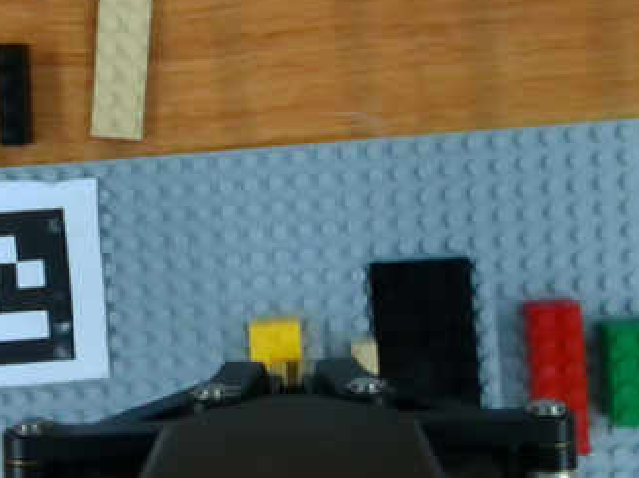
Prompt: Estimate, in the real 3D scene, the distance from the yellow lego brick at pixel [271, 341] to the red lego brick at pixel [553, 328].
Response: 8.9 centimeters.

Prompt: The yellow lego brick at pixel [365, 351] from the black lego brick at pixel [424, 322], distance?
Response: 2.1 centimeters.

